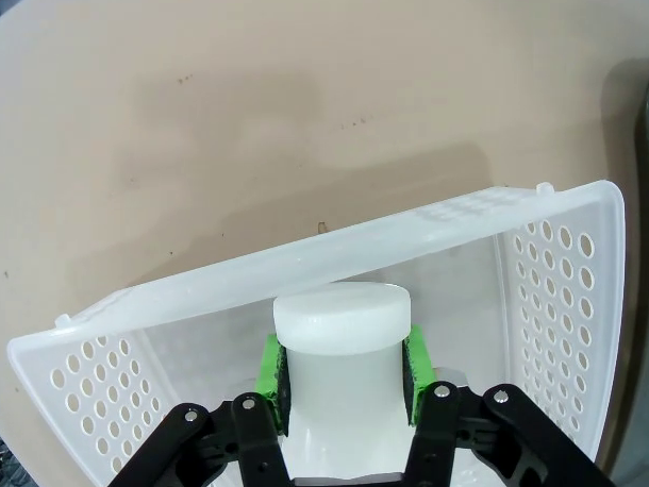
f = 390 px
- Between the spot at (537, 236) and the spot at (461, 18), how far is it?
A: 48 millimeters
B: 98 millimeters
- B
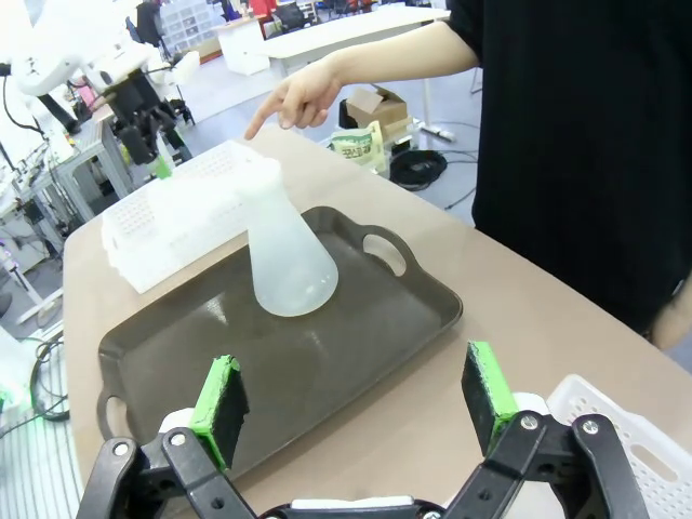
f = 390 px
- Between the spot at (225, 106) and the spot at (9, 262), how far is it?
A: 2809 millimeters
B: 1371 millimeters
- A
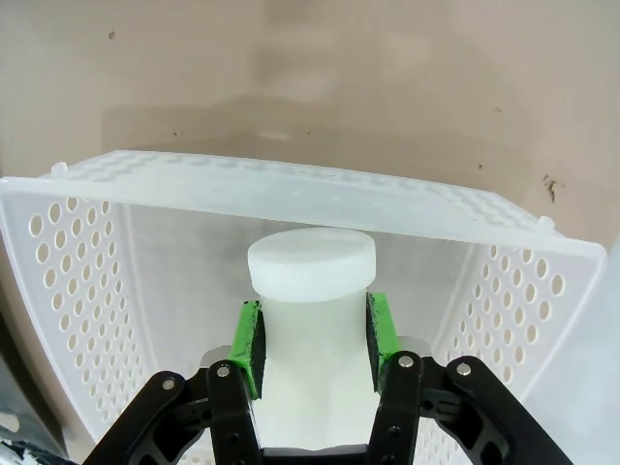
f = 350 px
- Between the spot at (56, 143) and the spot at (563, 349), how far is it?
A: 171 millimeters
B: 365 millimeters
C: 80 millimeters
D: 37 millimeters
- B
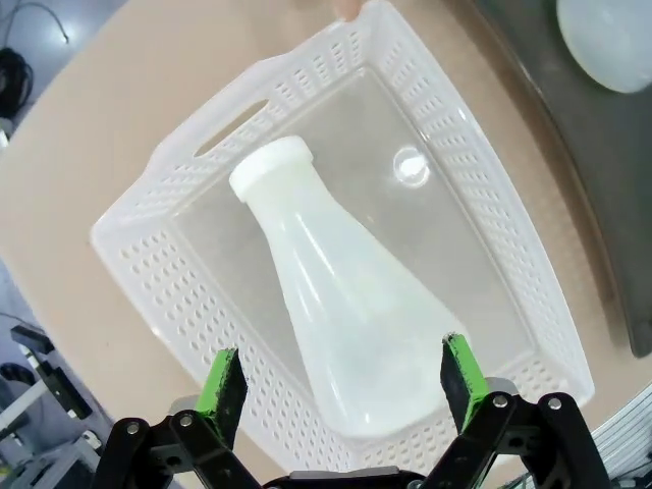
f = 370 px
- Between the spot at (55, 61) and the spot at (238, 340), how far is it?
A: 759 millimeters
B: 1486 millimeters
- B
